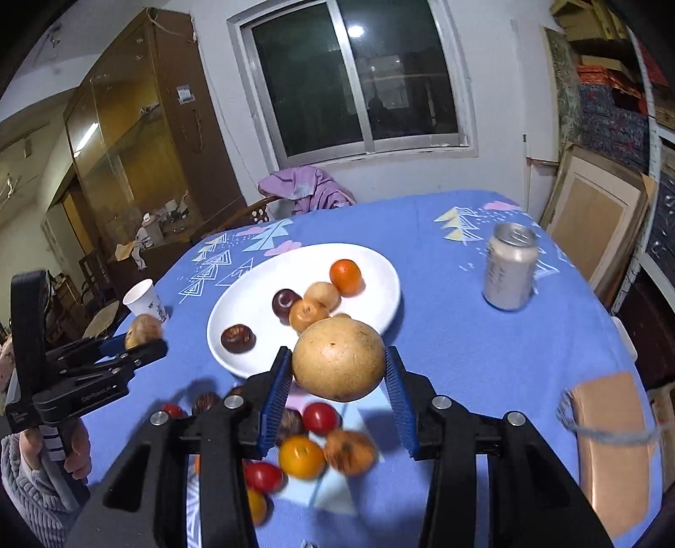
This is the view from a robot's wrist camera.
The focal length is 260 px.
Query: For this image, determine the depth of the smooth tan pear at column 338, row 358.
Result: about 0.107 metres
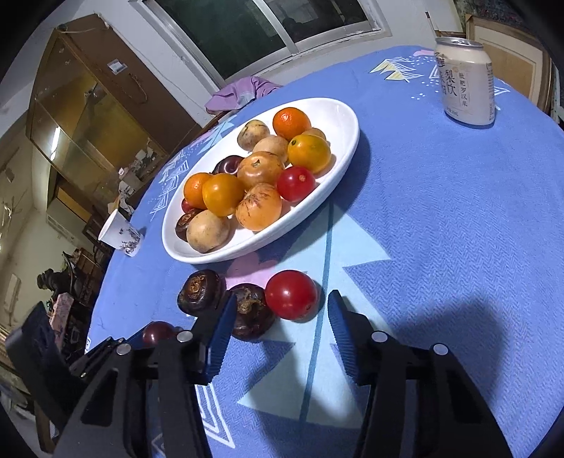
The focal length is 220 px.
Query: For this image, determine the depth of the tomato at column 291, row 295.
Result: about 0.121 metres
